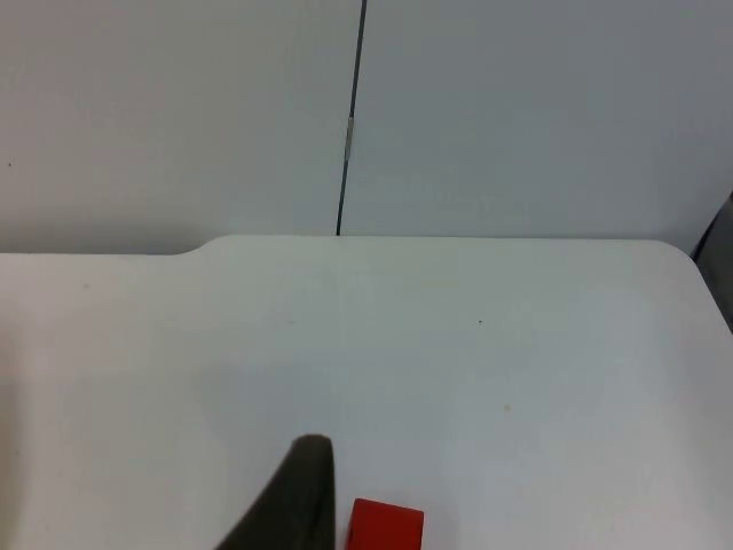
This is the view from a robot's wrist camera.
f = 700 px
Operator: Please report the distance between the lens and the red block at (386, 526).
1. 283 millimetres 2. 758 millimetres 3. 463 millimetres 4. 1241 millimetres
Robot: 3
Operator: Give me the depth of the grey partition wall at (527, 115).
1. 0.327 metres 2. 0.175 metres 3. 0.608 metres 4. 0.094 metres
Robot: 3
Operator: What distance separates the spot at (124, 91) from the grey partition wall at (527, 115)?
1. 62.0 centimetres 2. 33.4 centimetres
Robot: 2
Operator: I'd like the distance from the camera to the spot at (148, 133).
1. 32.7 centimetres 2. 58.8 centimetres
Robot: 2
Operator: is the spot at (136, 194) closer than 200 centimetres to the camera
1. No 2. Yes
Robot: 2
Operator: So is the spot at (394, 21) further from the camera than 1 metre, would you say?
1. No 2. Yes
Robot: 1
